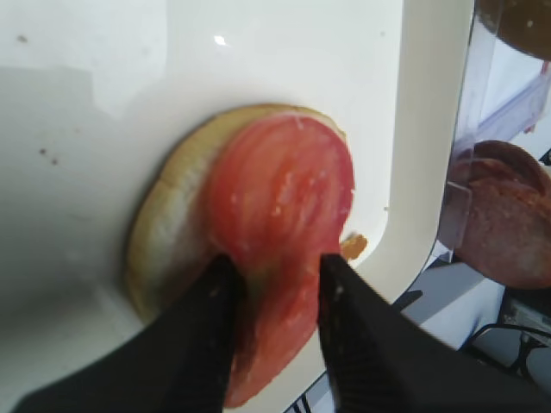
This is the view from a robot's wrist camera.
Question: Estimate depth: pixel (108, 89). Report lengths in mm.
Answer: 97

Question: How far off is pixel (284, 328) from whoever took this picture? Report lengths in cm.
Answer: 12.4

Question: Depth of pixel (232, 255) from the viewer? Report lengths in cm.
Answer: 11.1

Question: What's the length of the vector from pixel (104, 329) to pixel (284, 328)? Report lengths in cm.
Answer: 5.3

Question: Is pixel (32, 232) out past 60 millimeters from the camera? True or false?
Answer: True.

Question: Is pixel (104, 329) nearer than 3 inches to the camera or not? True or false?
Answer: False.

